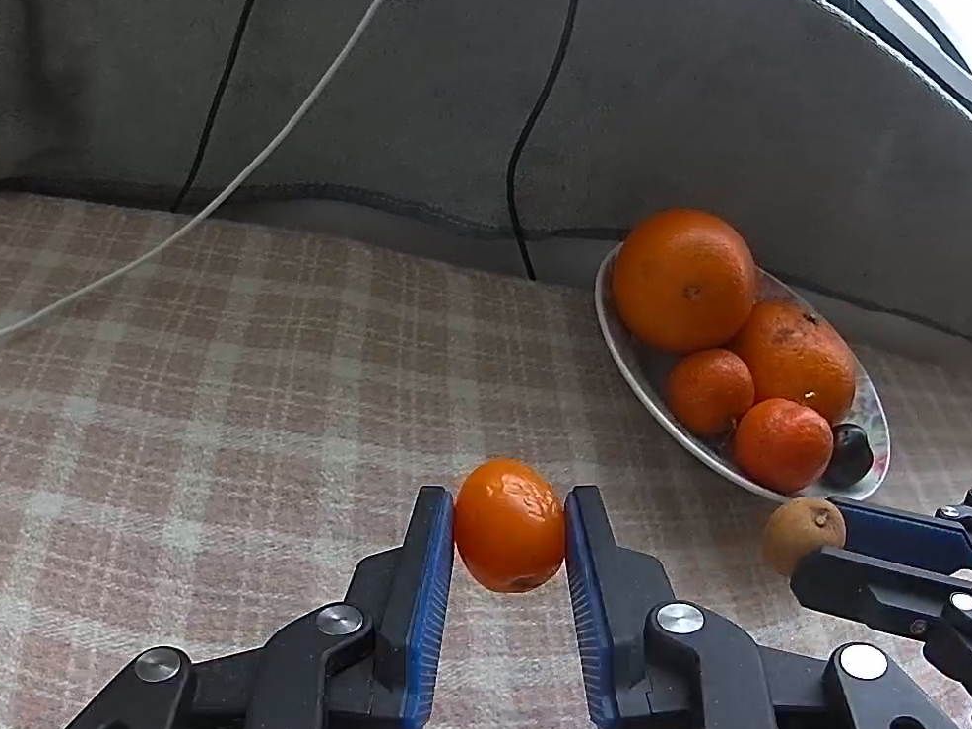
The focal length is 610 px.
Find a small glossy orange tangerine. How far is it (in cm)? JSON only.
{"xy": [509, 524], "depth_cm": 11.3}
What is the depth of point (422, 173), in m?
0.28
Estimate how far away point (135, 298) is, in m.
0.21
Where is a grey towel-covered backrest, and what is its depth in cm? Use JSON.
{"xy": [423, 39], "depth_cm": 24.2}
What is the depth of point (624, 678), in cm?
7.2
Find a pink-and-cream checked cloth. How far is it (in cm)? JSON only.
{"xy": [127, 443], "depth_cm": 17.1}
